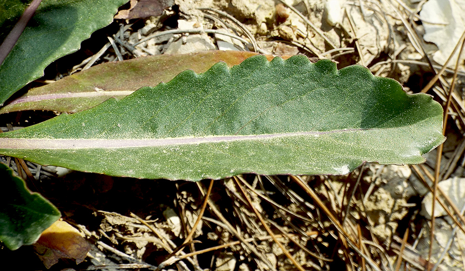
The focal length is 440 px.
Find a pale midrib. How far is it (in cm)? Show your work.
Position in the image: (69, 96)
Edges: (8, 104), (133, 91)
Span in pixels = √((133 − 8)² + (104 − 91)²) = 126 px
True span ≈ 3.2 cm
Depth = focal length × true span ÷ span in pixels = 440 × 3.2 ÷ 126 = 11.2 cm
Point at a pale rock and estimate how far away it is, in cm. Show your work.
Position in the image: (190, 44)
Edges: (164, 51), (211, 42)
Span in pixels = √((211 − 164)² + (51 − 42)²) = 48 px
True span ≈ 1.4 cm
Depth = focal length × true span ÷ span in pixels = 440 × 1.4 ÷ 48 = 12.8 cm
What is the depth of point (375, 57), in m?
0.136
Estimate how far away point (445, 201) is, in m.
0.133
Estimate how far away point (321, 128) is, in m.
0.095
